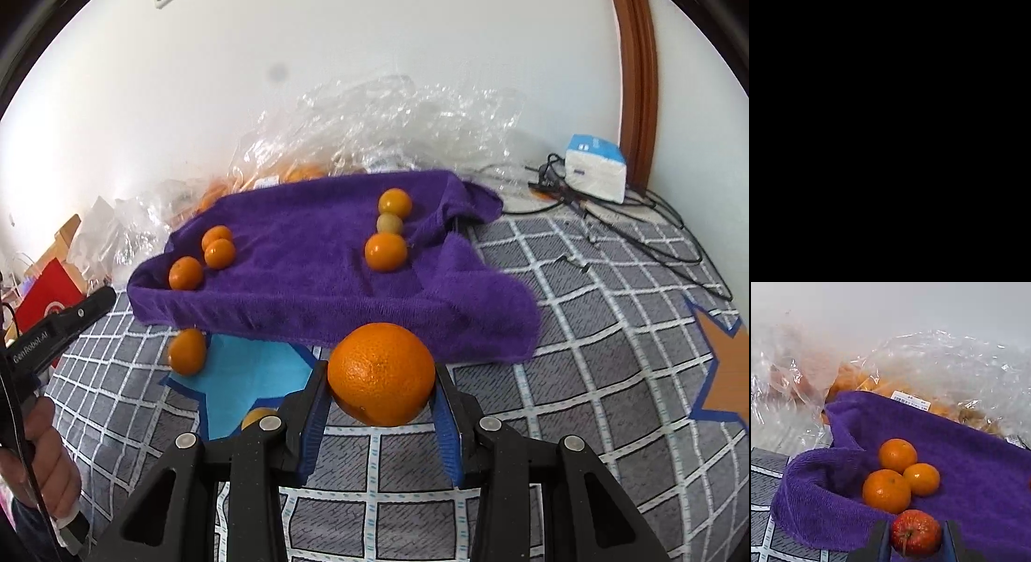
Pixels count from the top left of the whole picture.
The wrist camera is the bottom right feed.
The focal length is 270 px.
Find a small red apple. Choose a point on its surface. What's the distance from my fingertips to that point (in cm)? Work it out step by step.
Where the fingertips would meet: pixel (915, 529), depth: about 13.1 cm
Small red apple: pixel (916, 534), depth: about 10.6 cm
Forward = object depth - fingertip depth = 10.6 - 13.1 = -2.5 cm
Right of the fingertips: about 0.0 cm
Down from the fingertips: about -0.4 cm
Total distance = sqrt(forward^2 + right^2 + down^2) = sqrt((-2.5)^2 + 0.0^2 + (-0.4)^2) = 2.5 cm
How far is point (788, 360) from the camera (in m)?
0.28
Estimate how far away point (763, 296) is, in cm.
35.2
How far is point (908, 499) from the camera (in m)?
0.22
